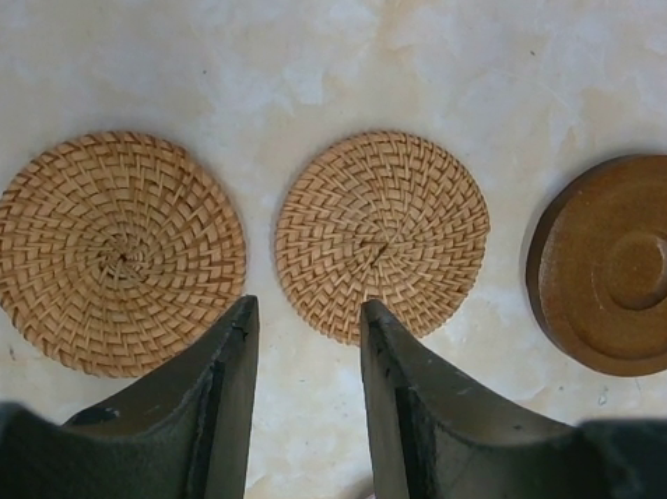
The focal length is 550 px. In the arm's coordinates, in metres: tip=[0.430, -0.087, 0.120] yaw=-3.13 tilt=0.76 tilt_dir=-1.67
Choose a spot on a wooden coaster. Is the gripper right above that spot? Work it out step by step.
Wooden coaster: pixel (636, 267)
Spot straight below the gripper: (289, 261)
Gap right in the picture ≈ 0.170 m
Gap up in the picture ≈ -0.006 m
Picture right, in the arm's axes = (cos(yaw), sin(yaw)) = (cos(-3.13), sin(-3.13)) = (-1.000, -0.012)
Picture up, in the arm's axes = (-sin(yaw), cos(yaw)) = (0.012, -1.000)
Move = gap right · picture right + gap up · picture up = 0.170 · (-1.000, -0.012) + (-0.006) · (0.012, -1.000) = (-0.170, 0.004) m
Goal = tip + move = (0.430, -0.087) + (-0.170, 0.004) = (0.260, -0.083) m
Distance to move = √((-0.170)² + 0.004²) = 0.170 m
Lined up (within 0.02 m)? 0.170 ≥ 0.02, so no
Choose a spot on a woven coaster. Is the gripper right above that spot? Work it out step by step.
Woven coaster: pixel (118, 250)
Spot straight below the gripper: (289, 261)
Gap right in the picture ≈ -0.074 m
Gap up in the picture ≈ 0.006 m
Picture right, in the arm's axes = (cos(yaw), sin(yaw)) = (cos(-3.13), sin(-3.13)) = (-1.000, -0.012)
Picture up, in the arm's axes = (-sin(yaw), cos(yaw)) = (0.012, -1.000)
Move = gap right · picture right + gap up · picture up = -0.074 · (-1.000, -0.012) + 0.006 · (0.012, -1.000) = (0.074, -0.005) m
Goal = tip + move = (0.430, -0.087) + (0.074, -0.005) = (0.504, -0.092) m
Distance to move = √(0.074² + (-0.005)²) = 0.074 m
Lined up (within 0.02 m)? 0.074 ≥ 0.02, so no
